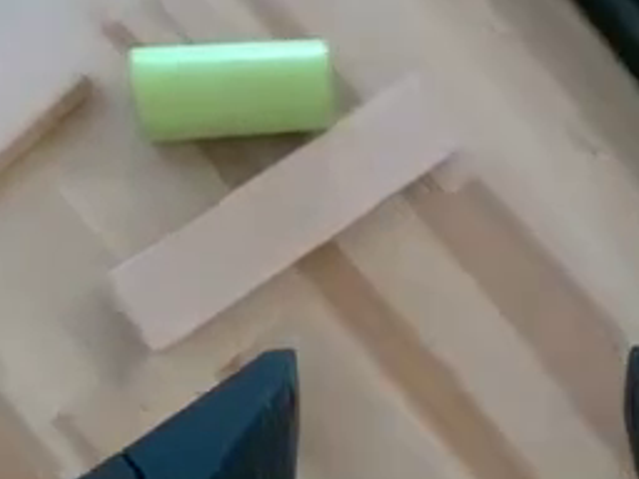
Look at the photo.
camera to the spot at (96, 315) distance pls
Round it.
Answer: 27 centimeters.
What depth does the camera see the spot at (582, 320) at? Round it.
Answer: 28 centimeters.
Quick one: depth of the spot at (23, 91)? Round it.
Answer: 26 centimeters.
